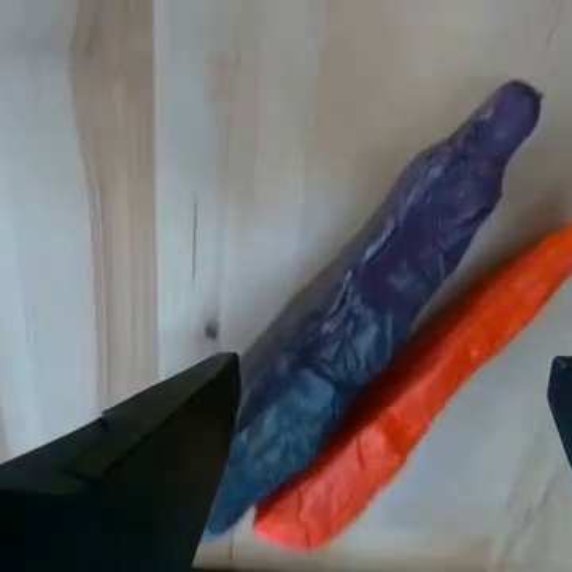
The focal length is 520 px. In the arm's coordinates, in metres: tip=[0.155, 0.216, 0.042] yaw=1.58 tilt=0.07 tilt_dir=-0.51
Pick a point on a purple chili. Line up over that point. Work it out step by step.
Purple chili: pixel (380, 294)
Spot straight below the gripper: (401, 320)
Offset right in the image ≈ -0.005 m
Offset up in the image ≈ 0.007 m
Image right, in the arm's axes = (cos(yaw), sin(yaw)) = (cos(1.58), sin(1.58)) = (-0.009, 1.000)
Image up, in the arm's axes = (-sin(yaw), cos(yaw)) = (-1.000, -0.009)
Move = offset right · image right + offset up · image up = -0.005 · (-0.009, 1.000) + 0.007 · (-1.000, -0.009) = (-0.007, -0.005) m
Goal = tip + move = (0.155, 0.216) + (-0.007, -0.005) = (0.148, 0.211) m
Distance to move = √((-0.007)² + (-0.005)²) = 0.009 m
Lined up before the move (within 0.02 m)? 0.009 < 0.02, so yes
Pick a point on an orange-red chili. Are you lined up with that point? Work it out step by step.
Orange-red chili: pixel (444, 382)
Spot straight below the gripper: (401, 320)
Offset right in the image ≈ 0.014 m
Offset up in the image ≈ -0.024 m
Image right, in the arm's axes = (cos(yaw), sin(yaw)) = (cos(1.58), sin(1.58)) = (-0.009, 1.000)
Image up, in the arm's axes = (-sin(yaw), cos(yaw)) = (-1.000, -0.009)
Move = offset right · image right + offset up · image up = 0.014 · (-0.009, 1.000) + (-0.024) · (-1.000, -0.009) = (0.024, 0.014) m
Goal = tip + move = (0.155, 0.216) + (0.024, 0.014) = (0.179, 0.230) m
Distance to move = √(0.024² + 0.014²) = 0.028 m
Lined up (within 0.02 m)? 0.028 ≥ 0.02, so no
